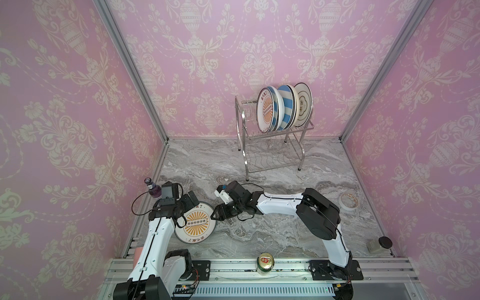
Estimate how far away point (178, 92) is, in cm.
102.2
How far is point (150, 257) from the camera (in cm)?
45.3
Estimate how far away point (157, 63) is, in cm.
90.1
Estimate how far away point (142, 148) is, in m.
1.020
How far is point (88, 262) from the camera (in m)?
0.667
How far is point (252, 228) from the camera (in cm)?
86.9
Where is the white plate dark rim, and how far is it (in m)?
(305, 97), 0.838 m
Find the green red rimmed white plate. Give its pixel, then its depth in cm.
(298, 105), 77.3 cm
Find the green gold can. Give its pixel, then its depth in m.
(265, 263), 0.677 m
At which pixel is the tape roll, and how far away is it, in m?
(348, 201), 0.952 m
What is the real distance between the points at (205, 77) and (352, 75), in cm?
74.5
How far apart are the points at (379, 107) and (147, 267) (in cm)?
116.1
